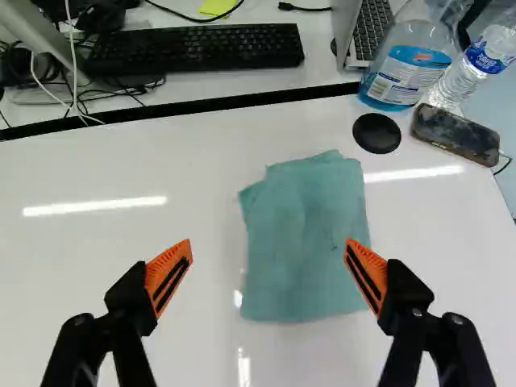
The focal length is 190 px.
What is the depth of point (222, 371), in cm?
25.7
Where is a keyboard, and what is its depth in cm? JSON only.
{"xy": [194, 46], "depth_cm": 38.7}
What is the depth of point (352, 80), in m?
0.394
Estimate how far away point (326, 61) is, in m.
0.409
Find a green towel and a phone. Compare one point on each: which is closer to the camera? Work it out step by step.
Green towel: at (306, 242), depth ~ 28.1 cm
Phone: at (455, 135), depth ~ 34.7 cm
Comparison: 28.1 < 34.7
Closer to the camera: green towel
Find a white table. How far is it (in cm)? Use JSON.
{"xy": [104, 265], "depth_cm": 29.9}
